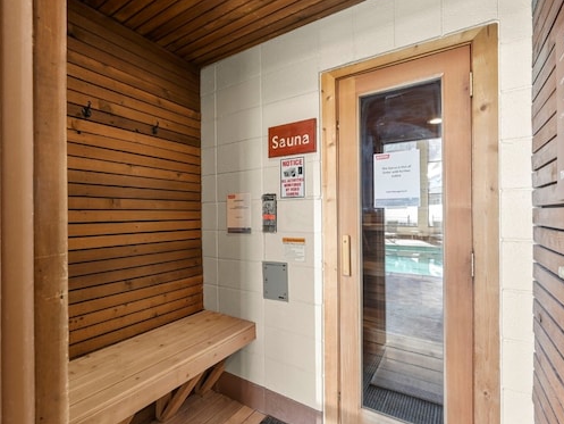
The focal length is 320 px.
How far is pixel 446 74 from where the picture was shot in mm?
1747

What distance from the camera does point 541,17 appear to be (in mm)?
1368

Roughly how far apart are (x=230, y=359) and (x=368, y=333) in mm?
1115

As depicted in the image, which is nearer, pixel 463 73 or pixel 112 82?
pixel 463 73

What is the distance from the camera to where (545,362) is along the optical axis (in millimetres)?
1326

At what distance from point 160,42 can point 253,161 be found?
110 cm

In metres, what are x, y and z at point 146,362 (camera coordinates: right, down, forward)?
(-0.78, 0.86, 1.79)

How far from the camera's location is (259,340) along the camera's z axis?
233 cm

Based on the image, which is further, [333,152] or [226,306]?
[226,306]

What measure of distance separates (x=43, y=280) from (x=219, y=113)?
221cm

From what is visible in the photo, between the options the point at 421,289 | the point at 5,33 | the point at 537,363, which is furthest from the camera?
the point at 421,289

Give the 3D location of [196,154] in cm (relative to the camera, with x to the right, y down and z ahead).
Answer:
(-71, -48, 261)

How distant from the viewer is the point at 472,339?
167 centimetres

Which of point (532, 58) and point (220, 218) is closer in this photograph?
point (532, 58)

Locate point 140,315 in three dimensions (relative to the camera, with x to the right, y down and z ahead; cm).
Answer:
(-98, 71, 215)

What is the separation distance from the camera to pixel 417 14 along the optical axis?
1781mm

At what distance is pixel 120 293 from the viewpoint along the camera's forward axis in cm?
203

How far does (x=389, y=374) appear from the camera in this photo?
1.95 m

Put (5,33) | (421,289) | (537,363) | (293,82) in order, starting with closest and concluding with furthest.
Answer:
(5,33) < (537,363) < (421,289) < (293,82)

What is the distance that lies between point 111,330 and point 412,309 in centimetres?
185

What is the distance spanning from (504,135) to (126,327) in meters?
2.44

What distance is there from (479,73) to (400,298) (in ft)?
4.16

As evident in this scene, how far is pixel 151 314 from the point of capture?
2218mm
